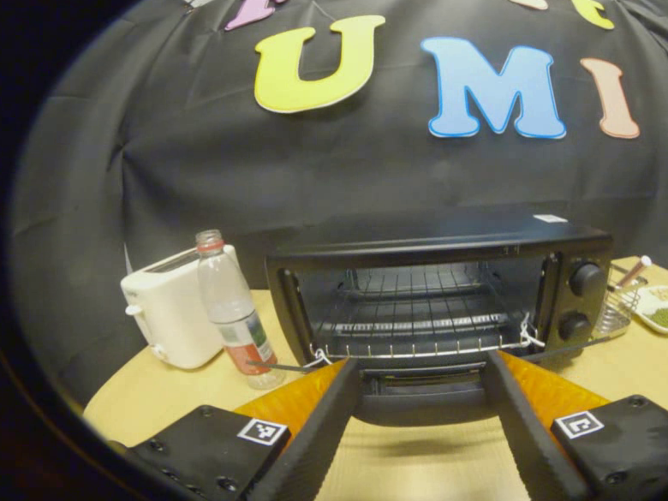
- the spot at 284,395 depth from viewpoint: 109 mm.
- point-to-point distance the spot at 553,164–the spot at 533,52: 380 mm.
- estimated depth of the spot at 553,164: 461 mm.
